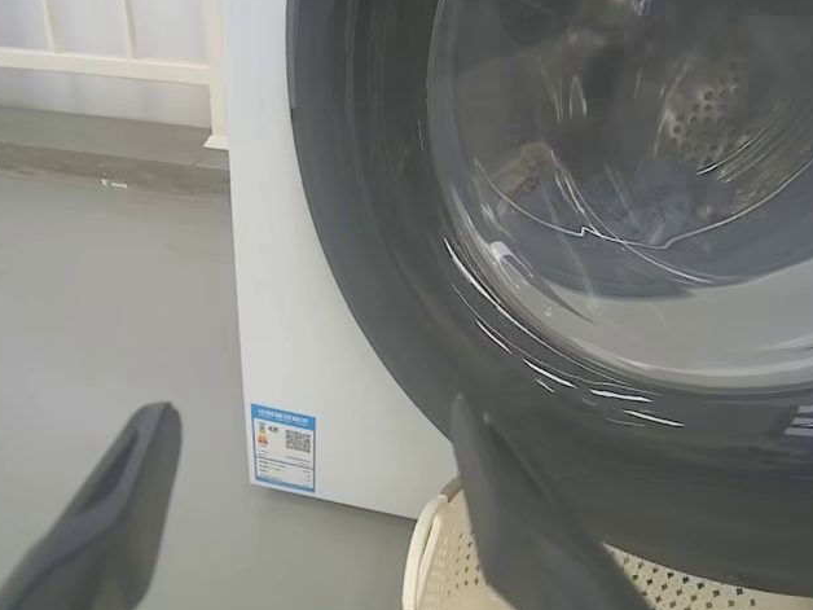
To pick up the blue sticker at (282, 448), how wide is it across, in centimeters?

Probably around 7.0cm.

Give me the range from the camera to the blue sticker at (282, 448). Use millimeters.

Estimated at 649mm.

